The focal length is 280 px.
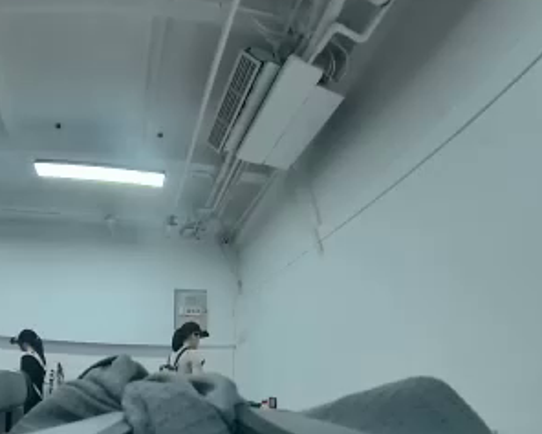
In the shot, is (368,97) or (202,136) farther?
(202,136)

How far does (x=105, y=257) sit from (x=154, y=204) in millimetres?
1008

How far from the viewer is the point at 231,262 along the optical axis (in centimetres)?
406.4

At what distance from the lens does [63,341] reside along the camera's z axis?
2497 millimetres

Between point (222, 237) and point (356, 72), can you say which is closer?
point (356, 72)

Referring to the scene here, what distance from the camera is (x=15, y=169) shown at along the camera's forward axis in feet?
7.985

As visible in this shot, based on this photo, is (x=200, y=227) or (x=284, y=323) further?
(x=200, y=227)

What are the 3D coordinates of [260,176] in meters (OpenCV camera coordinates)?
(-0.110, -0.474, 3.329)

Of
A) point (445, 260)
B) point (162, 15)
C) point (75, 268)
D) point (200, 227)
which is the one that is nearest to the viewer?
point (445, 260)

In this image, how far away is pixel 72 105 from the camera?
2.217 meters

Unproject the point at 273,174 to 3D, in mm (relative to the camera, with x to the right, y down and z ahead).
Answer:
(37, -463, 3136)

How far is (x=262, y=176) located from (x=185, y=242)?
1517mm

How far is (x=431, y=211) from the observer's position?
1586 mm

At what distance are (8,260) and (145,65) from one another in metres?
3.055

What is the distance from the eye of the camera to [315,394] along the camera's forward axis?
2.068 metres

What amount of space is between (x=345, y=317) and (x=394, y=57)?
1.893m

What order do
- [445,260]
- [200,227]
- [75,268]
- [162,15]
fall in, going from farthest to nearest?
[200,227] → [75,268] → [162,15] → [445,260]

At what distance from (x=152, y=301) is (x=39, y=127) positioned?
2529 millimetres

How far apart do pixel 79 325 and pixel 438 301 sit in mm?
3592

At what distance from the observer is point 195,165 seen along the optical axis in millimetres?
2997

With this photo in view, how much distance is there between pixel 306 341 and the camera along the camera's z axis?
2350 mm

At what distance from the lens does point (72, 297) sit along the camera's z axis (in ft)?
9.138

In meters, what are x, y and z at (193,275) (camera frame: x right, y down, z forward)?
(-1.068, 0.811, 3.694)
